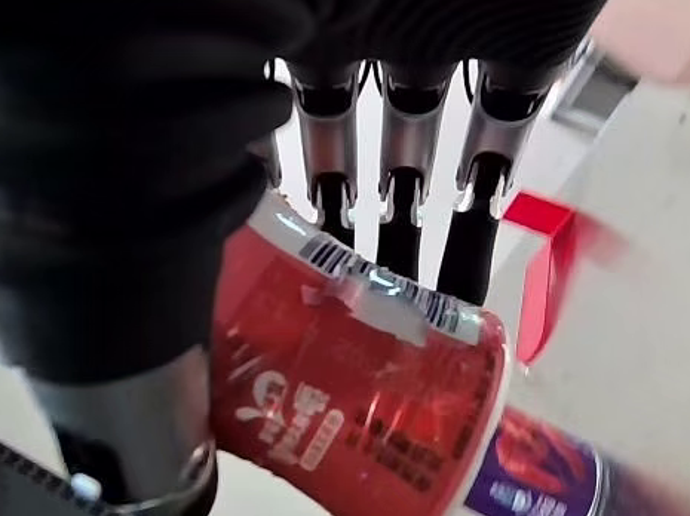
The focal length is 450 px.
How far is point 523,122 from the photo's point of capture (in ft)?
0.414

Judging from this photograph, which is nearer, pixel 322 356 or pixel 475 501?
pixel 322 356

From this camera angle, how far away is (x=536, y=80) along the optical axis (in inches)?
4.20

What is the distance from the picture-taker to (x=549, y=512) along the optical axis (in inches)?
9.47

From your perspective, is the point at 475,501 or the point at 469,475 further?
the point at 475,501

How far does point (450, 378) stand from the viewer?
0.093 meters

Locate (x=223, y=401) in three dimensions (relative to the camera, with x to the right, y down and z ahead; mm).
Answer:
(-24, 28, 88)

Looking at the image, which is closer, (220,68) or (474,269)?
(220,68)

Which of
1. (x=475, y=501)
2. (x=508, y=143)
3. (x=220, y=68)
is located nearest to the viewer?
(x=220, y=68)

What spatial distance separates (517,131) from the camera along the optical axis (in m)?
0.129

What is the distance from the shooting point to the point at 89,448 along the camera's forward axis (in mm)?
69

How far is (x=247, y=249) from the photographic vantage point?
97 mm

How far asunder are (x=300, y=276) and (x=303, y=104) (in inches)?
2.33

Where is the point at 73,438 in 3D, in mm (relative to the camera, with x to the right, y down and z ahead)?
(-42, 28, 68)

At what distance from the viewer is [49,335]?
57 millimetres

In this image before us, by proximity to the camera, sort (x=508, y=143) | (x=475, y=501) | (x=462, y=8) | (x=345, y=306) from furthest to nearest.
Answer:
(x=475, y=501)
(x=508, y=143)
(x=345, y=306)
(x=462, y=8)

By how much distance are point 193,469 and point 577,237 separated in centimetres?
46.3

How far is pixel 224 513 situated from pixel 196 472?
750mm

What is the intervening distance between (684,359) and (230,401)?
248 mm

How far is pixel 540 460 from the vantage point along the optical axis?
0.244 meters

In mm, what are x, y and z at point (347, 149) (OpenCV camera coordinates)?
(1, -35, 146)

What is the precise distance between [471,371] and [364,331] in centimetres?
2.4

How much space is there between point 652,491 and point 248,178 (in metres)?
0.249
